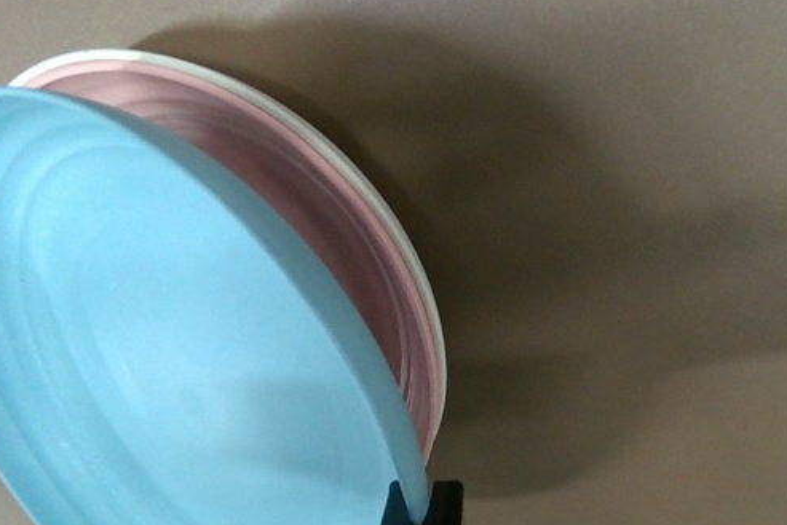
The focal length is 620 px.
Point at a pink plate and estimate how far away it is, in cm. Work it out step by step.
Pixel: (221, 115)
Opposite edges: (100, 50), (445, 359)
Apparent size = √((445 - 100)² + (359 - 50)²) = 463 px
Real size ≈ 13.7 cm
Distance = focal length · real size / apparent size = 620 · 13.7 / 463 = 18.3 cm
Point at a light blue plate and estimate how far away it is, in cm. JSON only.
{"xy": [174, 386], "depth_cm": 19.6}
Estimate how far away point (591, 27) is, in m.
0.168
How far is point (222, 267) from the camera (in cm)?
16.8
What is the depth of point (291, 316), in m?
0.170
